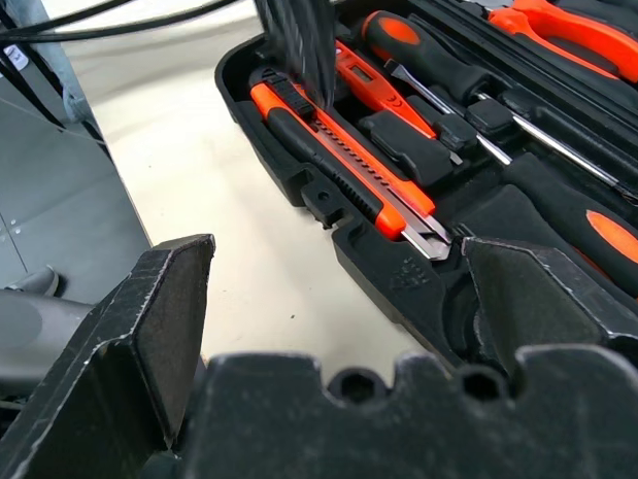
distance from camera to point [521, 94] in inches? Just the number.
8.4
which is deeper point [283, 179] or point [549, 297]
point [283, 179]
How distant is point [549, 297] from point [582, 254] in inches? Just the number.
4.7
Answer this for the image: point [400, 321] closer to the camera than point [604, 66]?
yes
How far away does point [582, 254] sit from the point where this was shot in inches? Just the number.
6.6
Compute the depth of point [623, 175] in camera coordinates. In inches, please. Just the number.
7.4
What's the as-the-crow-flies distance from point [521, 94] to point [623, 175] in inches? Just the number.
2.5
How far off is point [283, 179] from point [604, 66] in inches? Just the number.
7.3
